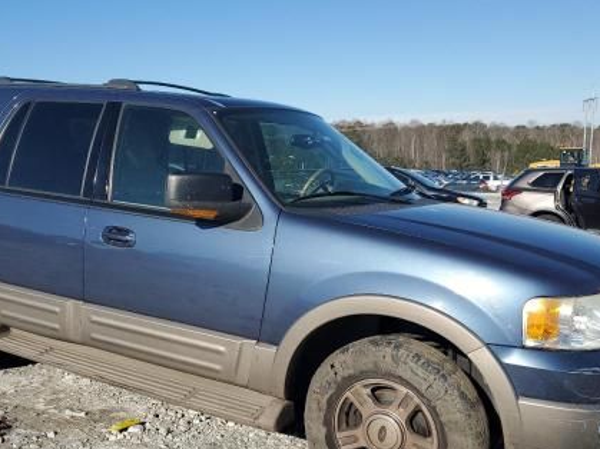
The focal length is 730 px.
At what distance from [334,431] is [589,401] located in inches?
44.3

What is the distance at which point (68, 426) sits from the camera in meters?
4.04

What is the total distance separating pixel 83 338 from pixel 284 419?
1356mm

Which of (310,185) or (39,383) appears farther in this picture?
(39,383)

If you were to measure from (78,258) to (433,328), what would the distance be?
6.74 feet

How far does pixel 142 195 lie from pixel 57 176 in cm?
66

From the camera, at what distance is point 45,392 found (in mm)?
4603

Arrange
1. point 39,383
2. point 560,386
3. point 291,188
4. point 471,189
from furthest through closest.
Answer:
point 471,189, point 39,383, point 291,188, point 560,386

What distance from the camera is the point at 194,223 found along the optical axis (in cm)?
374

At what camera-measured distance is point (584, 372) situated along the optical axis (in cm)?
308

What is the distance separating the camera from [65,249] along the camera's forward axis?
13.5ft

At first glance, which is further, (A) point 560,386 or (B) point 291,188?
(B) point 291,188

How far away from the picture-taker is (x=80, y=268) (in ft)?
13.4

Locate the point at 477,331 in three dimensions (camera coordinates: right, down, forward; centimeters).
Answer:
(75, 46, 315)

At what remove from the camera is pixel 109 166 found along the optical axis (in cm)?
412

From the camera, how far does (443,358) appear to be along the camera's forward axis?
3.32 metres

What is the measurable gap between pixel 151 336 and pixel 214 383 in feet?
1.42

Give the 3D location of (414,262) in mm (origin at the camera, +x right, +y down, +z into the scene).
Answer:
(506, 170, 3280)

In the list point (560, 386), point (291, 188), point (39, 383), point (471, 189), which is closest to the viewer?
point (560, 386)

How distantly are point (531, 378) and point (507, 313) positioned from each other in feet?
0.93

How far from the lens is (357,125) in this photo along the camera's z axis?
1434 centimetres

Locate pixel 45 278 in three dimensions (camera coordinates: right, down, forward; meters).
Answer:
(-1.52, 0.32, 4.22)
